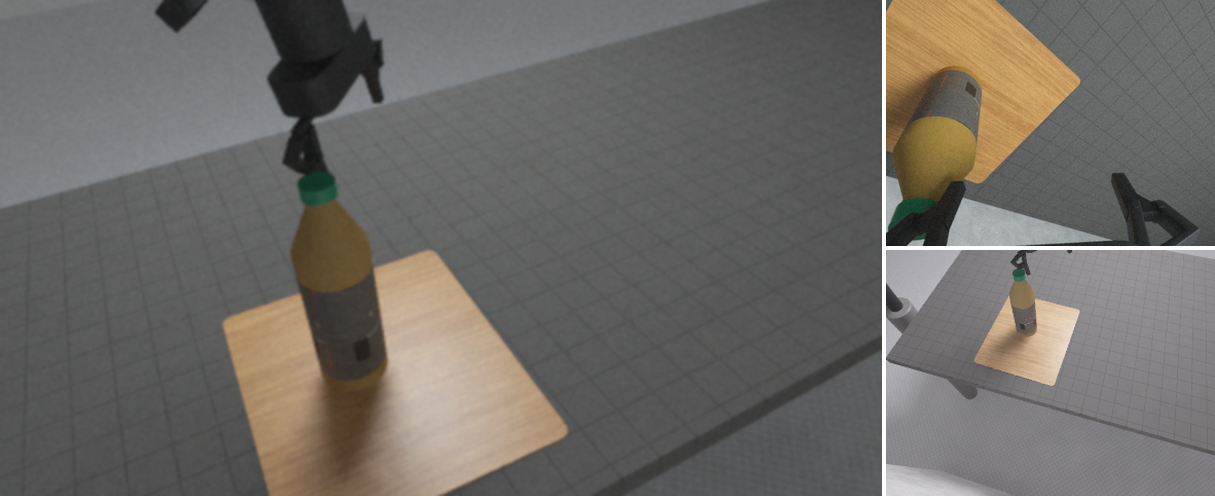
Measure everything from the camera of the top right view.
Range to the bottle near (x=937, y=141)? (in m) 0.171 meters from the camera.
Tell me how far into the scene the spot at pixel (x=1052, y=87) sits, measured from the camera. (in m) 0.340 meters from the camera.
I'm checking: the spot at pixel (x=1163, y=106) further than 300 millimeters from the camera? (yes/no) yes
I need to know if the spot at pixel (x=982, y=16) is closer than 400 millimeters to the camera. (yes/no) yes
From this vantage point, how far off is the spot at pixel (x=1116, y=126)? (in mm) Roughly 422 millimeters from the viewpoint.
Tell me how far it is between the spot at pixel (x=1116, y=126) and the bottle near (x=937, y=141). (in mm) approx 335 millimeters
